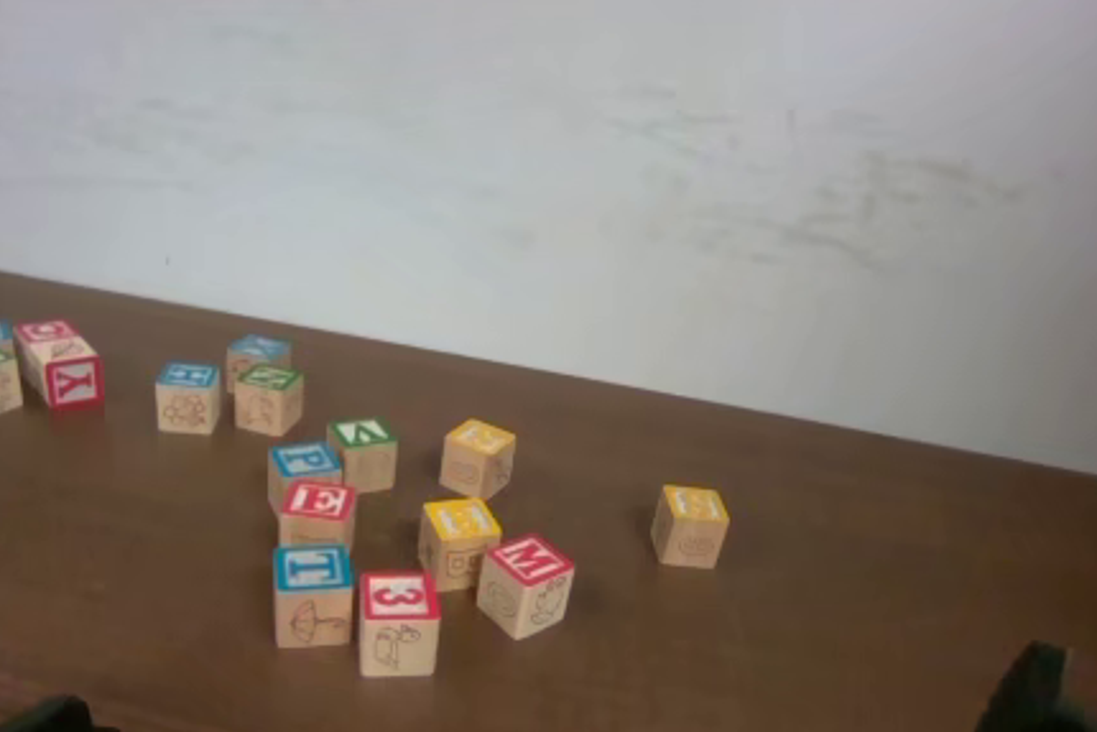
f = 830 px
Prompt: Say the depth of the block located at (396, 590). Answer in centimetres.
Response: It's 34 cm away.

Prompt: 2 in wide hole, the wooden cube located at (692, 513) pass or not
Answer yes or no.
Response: yes

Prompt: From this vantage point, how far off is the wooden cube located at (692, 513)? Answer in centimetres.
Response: I'd estimate 42 cm.

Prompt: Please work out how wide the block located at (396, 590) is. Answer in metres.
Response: 0.03 m, roughly.

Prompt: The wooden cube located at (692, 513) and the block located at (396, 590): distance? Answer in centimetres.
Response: 17 cm or so.

